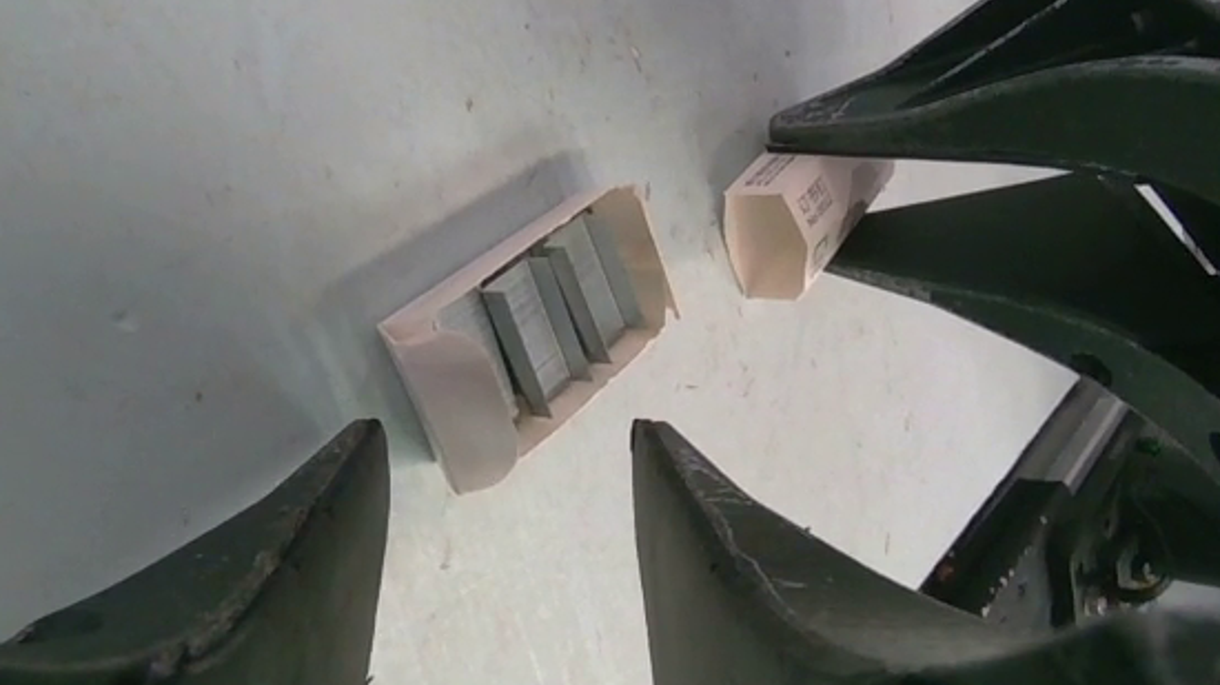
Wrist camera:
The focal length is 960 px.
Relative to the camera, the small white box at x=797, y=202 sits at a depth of 0.217 meters.
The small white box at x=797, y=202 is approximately 0.029 meters in width.
